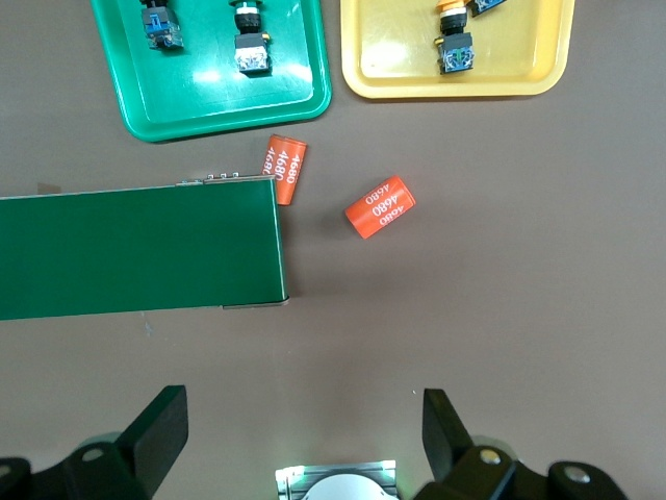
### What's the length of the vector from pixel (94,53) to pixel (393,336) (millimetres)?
539 millimetres

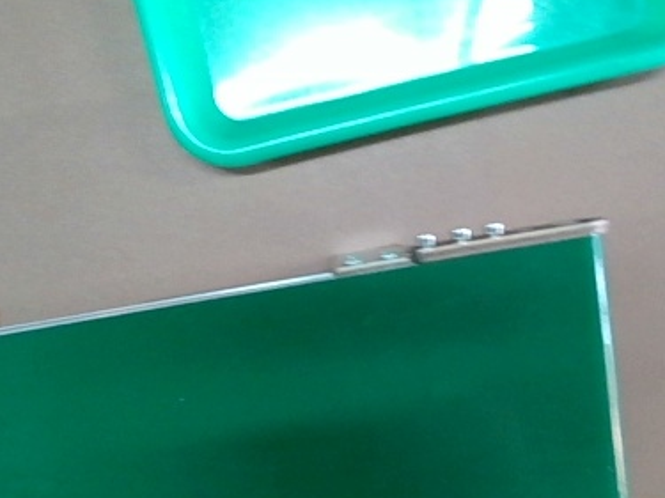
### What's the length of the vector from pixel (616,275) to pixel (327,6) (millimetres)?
196 millimetres

